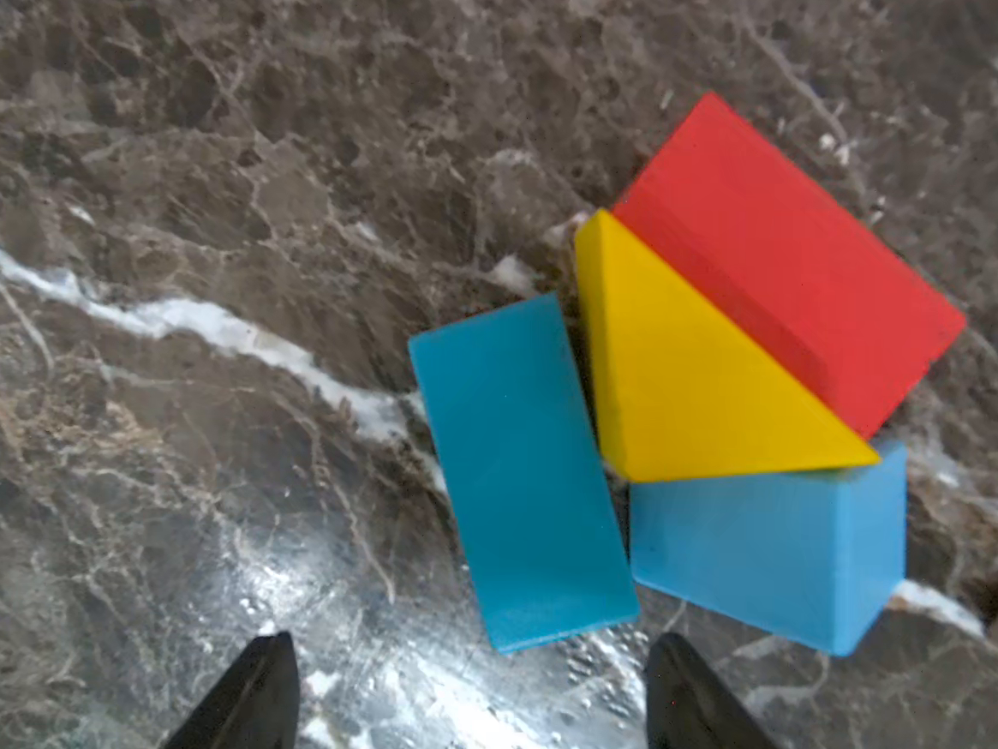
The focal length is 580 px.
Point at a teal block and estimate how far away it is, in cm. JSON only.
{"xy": [498, 374], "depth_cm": 10.7}
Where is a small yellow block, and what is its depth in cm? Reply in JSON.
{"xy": [703, 410], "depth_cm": 9.2}
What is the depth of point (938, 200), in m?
0.115
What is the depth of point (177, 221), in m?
0.124
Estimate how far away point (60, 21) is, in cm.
12.3
